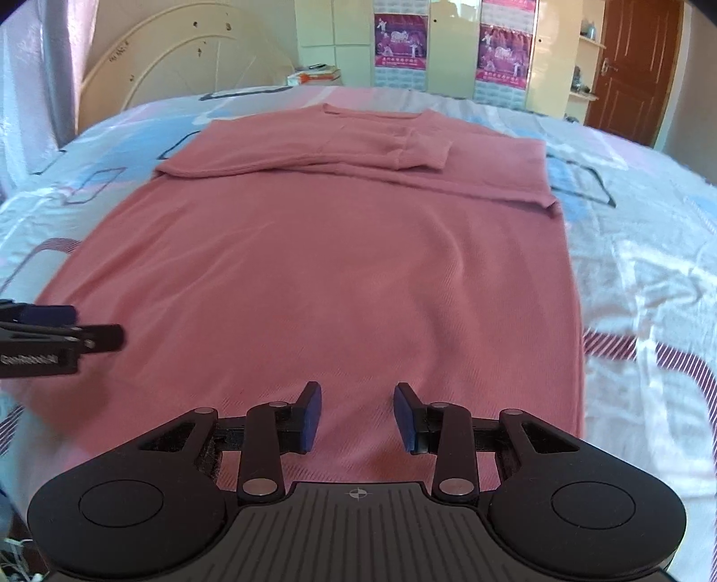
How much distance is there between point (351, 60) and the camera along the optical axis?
203.6 cm

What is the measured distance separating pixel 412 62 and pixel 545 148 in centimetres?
227.1

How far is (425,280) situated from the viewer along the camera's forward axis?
227mm

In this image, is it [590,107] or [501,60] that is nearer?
[501,60]

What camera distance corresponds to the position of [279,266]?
0.781 ft

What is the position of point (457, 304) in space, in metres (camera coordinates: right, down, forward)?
(0.067, -0.003, 0.213)

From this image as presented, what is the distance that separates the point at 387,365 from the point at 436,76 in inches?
102.09

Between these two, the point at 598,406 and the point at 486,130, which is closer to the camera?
the point at 598,406

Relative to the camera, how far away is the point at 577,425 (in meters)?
0.153

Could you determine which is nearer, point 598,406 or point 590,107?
point 598,406

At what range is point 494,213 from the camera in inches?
10.92

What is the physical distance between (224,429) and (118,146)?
718 millimetres

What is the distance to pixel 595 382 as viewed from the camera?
17.3cm

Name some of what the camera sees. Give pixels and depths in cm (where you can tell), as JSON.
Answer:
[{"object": "pink long-sleeved sweater", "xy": [313, 268], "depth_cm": 23.6}, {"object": "cream headboard", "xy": [179, 67], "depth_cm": 104.6}, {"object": "brown door", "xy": [636, 67]}]

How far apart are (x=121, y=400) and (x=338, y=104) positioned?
21.58 inches

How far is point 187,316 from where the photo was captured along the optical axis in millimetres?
209

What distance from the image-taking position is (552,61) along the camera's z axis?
5.164 ft

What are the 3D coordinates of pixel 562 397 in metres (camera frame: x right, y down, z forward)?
(0.124, 0.053, 0.166)
